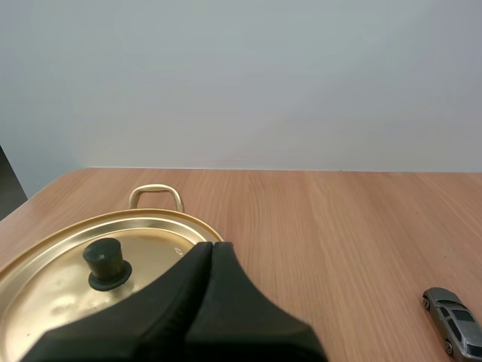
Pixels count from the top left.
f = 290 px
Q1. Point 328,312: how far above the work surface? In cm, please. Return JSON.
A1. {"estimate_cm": 0.0}

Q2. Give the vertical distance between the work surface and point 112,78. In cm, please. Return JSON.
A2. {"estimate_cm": 15.2}

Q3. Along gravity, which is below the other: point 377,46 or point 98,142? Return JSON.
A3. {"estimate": "point 98,142"}

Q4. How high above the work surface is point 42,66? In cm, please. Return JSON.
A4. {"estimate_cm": 16.9}

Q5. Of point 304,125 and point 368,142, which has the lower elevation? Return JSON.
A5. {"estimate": "point 368,142"}

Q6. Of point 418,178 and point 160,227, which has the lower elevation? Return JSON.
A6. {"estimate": "point 418,178"}

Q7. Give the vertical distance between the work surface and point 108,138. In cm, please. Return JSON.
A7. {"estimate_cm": 5.3}

